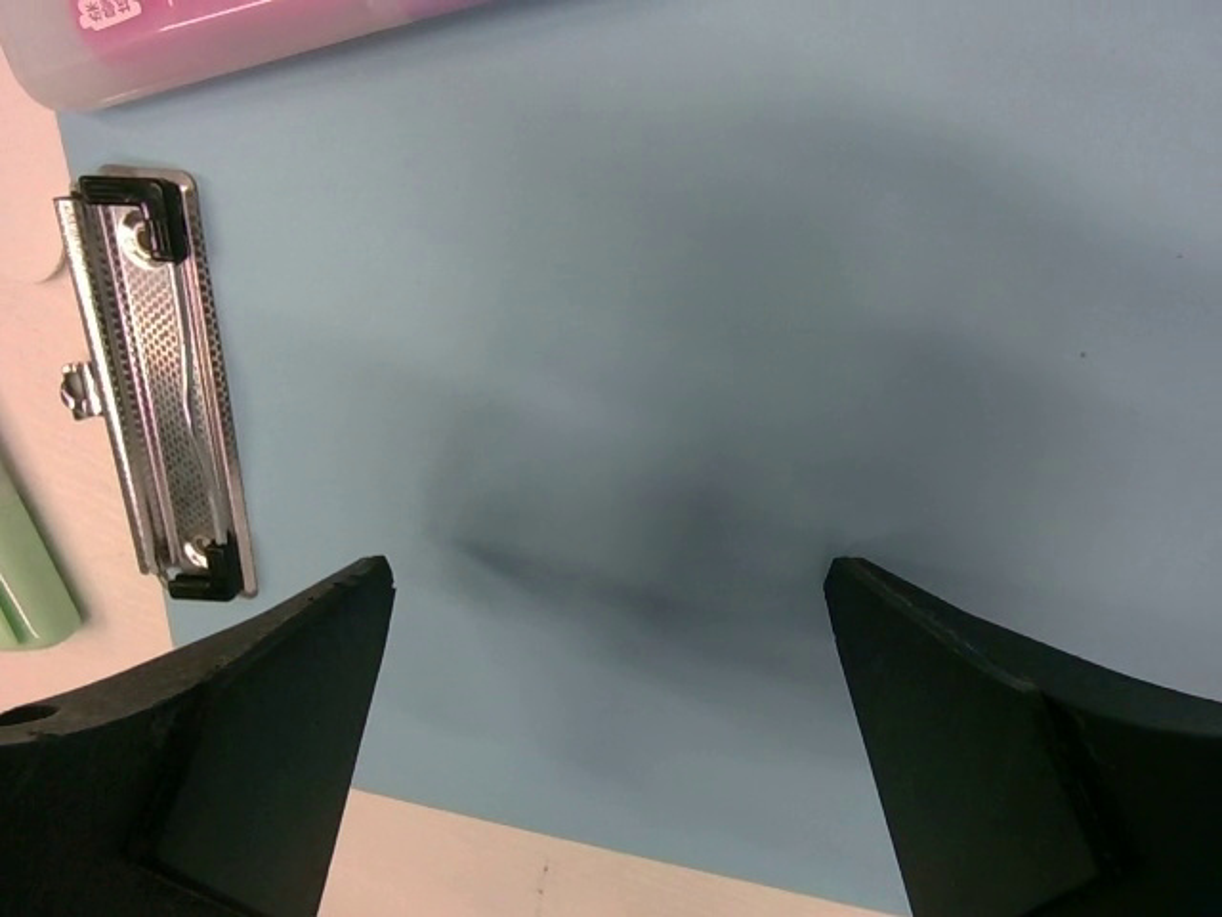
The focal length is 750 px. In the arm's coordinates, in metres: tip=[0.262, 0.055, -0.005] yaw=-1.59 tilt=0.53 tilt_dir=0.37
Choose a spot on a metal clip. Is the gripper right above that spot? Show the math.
Metal clip: pixel (128, 220)
Going straight down, the gripper lands at: (623, 553)
Offset right in the picture ≈ -0.099 m
Offset up in the picture ≈ 0.069 m
Picture right, in the arm's axes = (cos(yaw), sin(yaw)) = (cos(-1.59), sin(-1.59)) = (-0.019, -1.000)
Picture up, in the arm's axes = (-sin(yaw), cos(yaw)) = (1.000, -0.019)
Move = offset right * picture right + offset up * picture up = -0.099 * (-0.019, -1.000) + 0.069 * (1.000, -0.019) = (0.071, 0.098) m
Goal = tip + move = (0.262, 0.055) + (0.071, 0.098) = (0.333, 0.153) m
Length of the move = sqrt(0.071^2 + 0.098^2) = 0.121 m
Lined up (within 0.02 m)? 0.121 >= 0.02, so no
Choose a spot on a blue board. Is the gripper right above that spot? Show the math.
Blue board: pixel (634, 310)
Going straight down, the gripper lands at: (623, 553)
Offset right in the picture ≈ 0.003 m
Offset up in the picture ≈ 0.052 m
Picture right, in the arm's axes = (cos(yaw), sin(yaw)) = (cos(-1.59), sin(-1.59)) = (-0.019, -1.000)
Picture up, in the arm's axes = (-sin(yaw), cos(yaw)) = (1.000, -0.019)
Move = offset right * picture right + offset up * picture up = 0.003 * (-0.019, -1.000) + 0.052 * (1.000, -0.019) = (0.052, -0.004) m
Goal = tip + move = (0.262, 0.055) + (0.052, -0.004) = (0.314, 0.051) m
Length of the move = sqrt(0.052^2 + (-0.004)^2) = 0.052 m
Lined up (within 0.02 m)? 0.052 >= 0.02, so no
